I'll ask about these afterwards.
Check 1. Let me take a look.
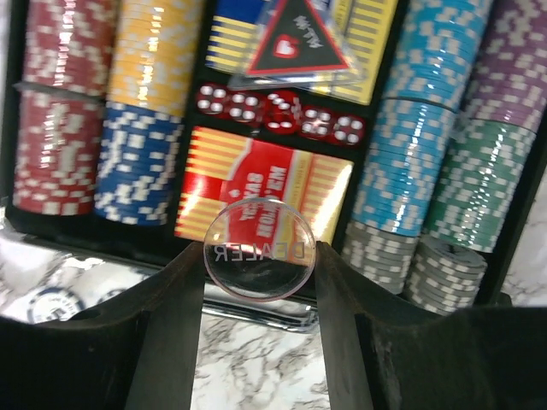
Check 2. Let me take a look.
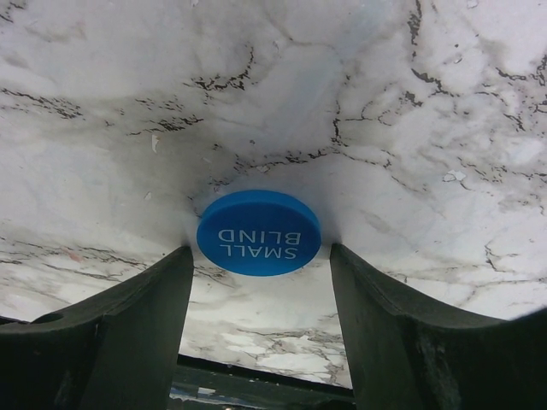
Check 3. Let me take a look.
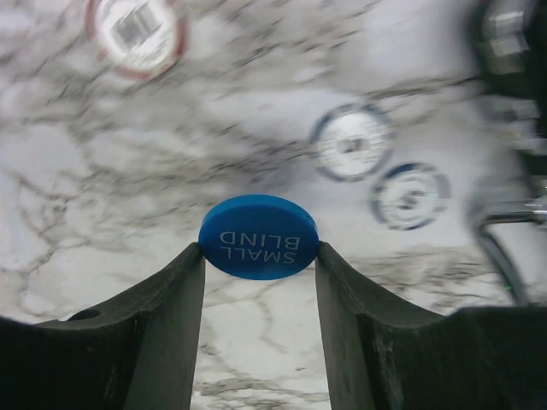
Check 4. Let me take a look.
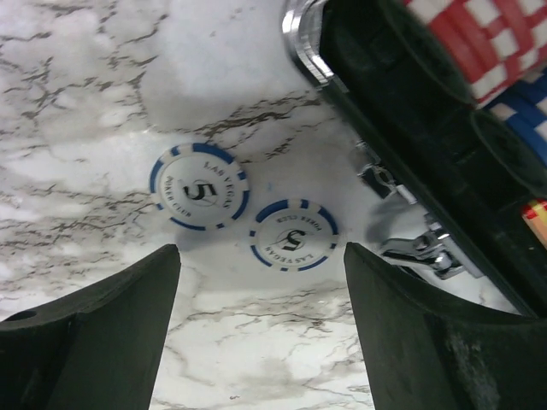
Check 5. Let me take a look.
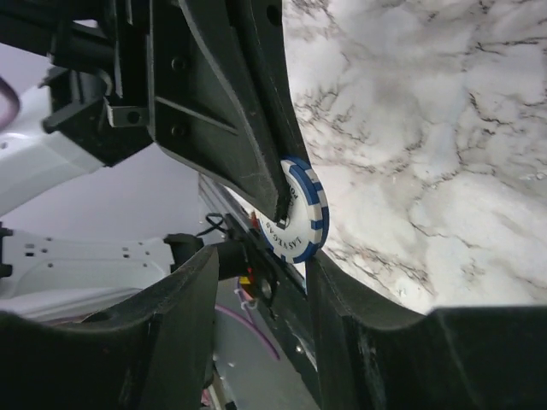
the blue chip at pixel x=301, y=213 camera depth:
118 millimeters
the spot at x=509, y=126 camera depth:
185 millimeters
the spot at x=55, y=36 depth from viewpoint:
184 millimeters
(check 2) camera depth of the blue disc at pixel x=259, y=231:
132 millimeters
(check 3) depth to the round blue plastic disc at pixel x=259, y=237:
135 millimeters
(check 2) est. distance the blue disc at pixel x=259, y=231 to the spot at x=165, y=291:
41 millimeters
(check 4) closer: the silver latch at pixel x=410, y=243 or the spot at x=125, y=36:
the spot at x=125, y=36
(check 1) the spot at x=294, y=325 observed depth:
231 millimeters
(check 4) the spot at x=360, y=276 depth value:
123 millimeters
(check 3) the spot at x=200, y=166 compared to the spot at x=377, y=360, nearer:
the spot at x=377, y=360
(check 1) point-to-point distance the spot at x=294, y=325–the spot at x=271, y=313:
18 millimeters
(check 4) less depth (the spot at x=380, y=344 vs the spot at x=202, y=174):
the spot at x=380, y=344
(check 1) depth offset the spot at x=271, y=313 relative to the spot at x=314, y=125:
44 millimeters
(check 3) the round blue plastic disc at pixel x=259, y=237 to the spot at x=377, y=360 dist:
77 millimeters
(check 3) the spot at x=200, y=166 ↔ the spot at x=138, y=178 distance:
33 millimeters
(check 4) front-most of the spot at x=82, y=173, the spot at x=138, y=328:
the spot at x=138, y=328
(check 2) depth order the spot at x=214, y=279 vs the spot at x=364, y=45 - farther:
the spot at x=214, y=279
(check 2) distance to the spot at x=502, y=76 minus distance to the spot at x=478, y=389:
43 millimeters
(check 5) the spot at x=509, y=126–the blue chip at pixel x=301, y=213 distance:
146 millimeters
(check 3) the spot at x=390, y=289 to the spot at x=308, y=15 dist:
164 millimeters
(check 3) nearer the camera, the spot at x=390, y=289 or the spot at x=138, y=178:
the spot at x=138, y=178
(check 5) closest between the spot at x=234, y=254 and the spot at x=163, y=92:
the spot at x=163, y=92
